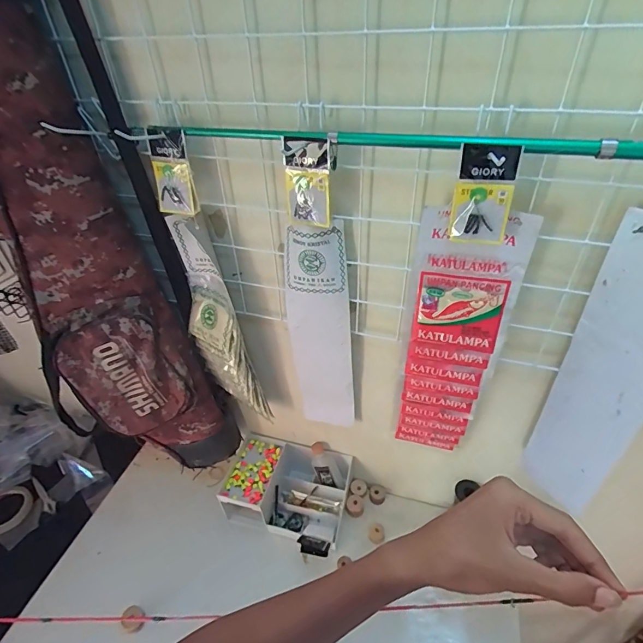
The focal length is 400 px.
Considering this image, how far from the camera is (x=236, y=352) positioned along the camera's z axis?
60.2cm

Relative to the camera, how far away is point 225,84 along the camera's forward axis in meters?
0.45

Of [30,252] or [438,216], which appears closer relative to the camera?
[438,216]

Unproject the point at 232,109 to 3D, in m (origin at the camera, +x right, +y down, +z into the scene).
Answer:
(-0.100, -0.236, 0.449)

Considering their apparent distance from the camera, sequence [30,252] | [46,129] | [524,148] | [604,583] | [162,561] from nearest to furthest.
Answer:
[604,583], [524,148], [46,129], [30,252], [162,561]

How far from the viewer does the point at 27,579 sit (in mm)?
727

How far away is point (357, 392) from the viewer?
2.166 feet

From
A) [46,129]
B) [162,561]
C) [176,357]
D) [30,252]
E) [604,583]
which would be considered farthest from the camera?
[162,561]

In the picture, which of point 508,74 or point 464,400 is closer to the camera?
point 508,74

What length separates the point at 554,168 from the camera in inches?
15.63

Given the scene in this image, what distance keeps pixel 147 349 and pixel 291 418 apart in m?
0.32

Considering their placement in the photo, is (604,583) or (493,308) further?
(493,308)

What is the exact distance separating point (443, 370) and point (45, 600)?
0.79 m

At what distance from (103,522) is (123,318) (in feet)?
1.67

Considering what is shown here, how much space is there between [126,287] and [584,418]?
61.0 centimetres

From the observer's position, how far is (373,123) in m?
0.42

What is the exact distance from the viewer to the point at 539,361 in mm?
515

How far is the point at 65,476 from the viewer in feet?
2.86

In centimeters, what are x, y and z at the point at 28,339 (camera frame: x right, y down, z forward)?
(-66.6, 4.2, 91.3)

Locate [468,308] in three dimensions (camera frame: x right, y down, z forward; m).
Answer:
(0.175, -0.016, 0.478)

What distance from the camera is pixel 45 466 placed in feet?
2.91

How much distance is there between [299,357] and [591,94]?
463 mm

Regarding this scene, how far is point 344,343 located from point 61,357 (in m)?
0.39
